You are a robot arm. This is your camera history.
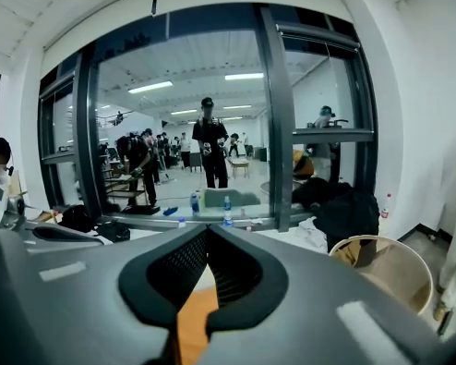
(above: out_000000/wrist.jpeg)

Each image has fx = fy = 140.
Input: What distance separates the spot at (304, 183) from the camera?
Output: 1.34 m.
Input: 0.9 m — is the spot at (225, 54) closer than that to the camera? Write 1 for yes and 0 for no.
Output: 0
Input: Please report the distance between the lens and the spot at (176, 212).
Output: 1.32 m.
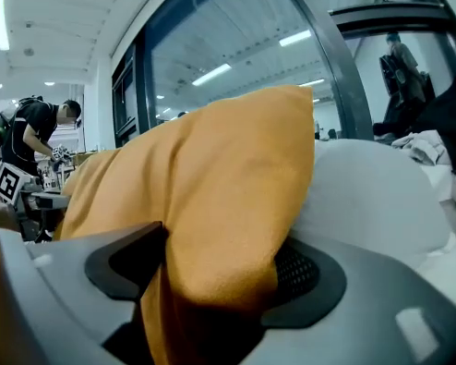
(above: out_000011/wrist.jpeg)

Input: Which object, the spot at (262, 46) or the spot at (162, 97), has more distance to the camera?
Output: The spot at (162, 97).
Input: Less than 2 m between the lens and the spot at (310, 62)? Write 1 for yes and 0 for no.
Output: 0
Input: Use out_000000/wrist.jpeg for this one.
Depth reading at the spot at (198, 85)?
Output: 3.44 m.
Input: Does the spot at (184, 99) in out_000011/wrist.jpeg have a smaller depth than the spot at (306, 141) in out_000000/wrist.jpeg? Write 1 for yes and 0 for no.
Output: 0
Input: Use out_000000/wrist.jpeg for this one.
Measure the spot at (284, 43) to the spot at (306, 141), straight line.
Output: 0.75 m.
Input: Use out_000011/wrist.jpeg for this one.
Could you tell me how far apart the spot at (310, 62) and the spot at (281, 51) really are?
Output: 1.30 m.
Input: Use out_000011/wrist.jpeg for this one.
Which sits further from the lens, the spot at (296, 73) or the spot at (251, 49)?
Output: The spot at (296, 73).
